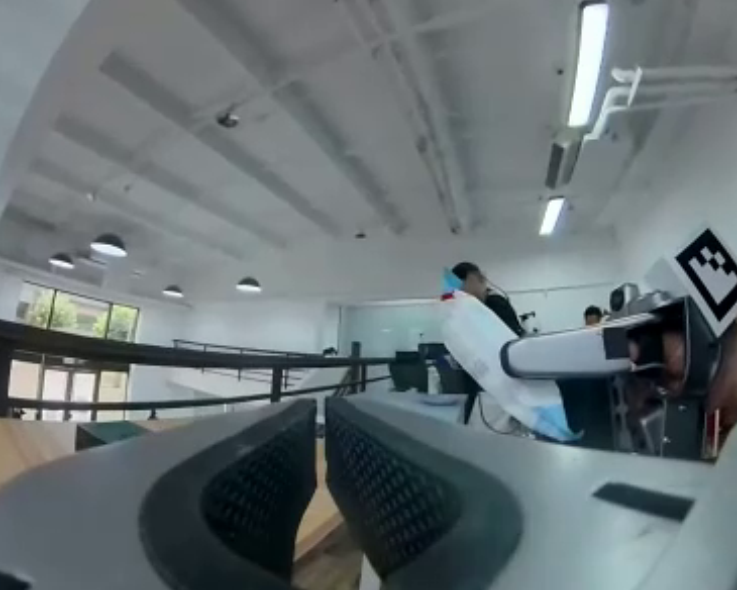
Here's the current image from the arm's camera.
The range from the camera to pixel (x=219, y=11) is 1.75 m.
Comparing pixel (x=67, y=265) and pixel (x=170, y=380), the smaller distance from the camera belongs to pixel (x=67, y=265).
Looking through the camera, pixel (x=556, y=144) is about 2.57 m away.
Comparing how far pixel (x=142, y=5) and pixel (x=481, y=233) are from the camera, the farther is pixel (x=481, y=233).
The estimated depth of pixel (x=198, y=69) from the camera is 2.41 m.
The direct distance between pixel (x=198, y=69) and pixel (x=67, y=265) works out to 5.40 m.
